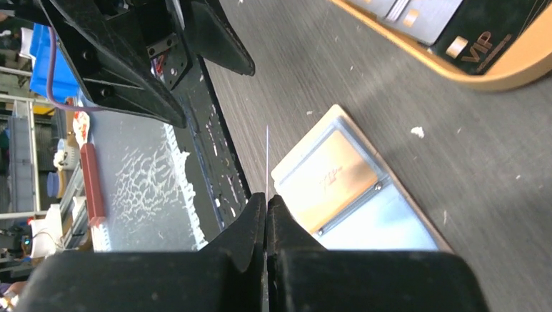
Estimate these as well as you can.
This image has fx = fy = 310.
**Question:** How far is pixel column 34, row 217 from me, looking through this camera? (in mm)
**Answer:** 2993 mm.

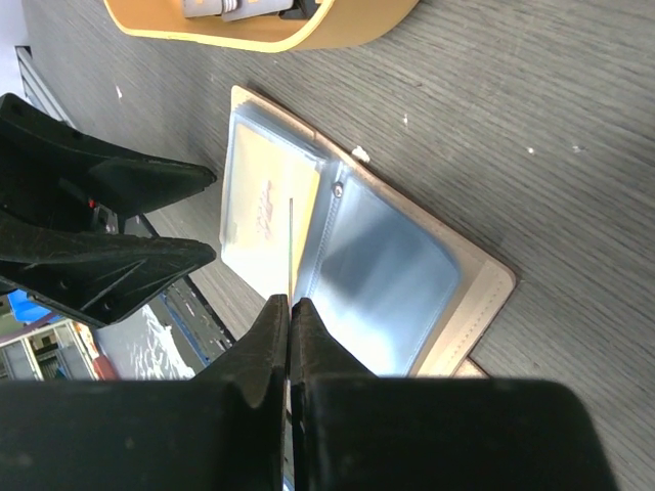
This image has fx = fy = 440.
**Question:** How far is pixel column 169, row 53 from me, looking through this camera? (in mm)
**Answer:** 275 mm.

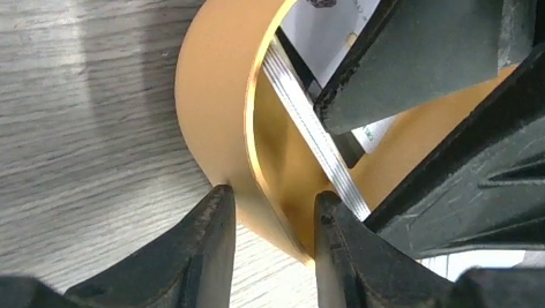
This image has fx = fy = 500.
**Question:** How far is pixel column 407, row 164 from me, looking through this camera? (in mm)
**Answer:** 195 mm.

